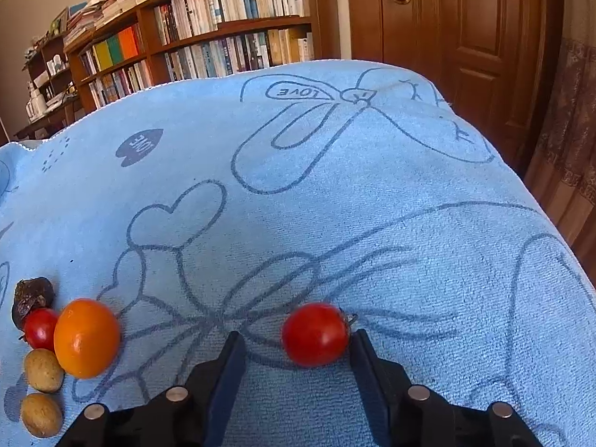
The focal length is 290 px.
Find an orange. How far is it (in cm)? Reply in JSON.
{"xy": [86, 332], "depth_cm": 10.6}
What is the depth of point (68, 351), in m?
0.101
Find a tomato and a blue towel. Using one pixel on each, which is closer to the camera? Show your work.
Tomato: at (317, 330), depth ≈ 10.8 cm
Blue towel: at (207, 208), depth ≈ 18.8 cm
Depths: 10.8 < 18.8
Closer: tomato
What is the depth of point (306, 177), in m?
0.198
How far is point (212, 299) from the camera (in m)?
0.145
